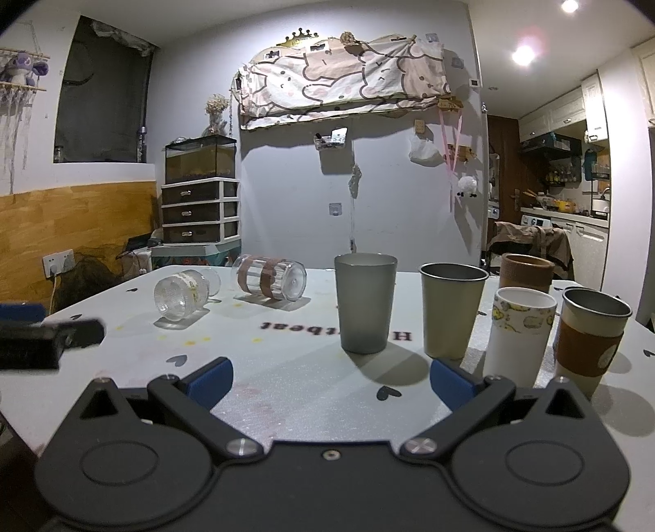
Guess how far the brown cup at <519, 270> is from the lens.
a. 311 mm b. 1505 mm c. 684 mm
a
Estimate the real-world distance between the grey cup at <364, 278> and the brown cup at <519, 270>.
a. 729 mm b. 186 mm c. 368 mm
b
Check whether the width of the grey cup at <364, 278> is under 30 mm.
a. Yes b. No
b
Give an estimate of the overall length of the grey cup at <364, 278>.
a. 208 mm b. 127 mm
b
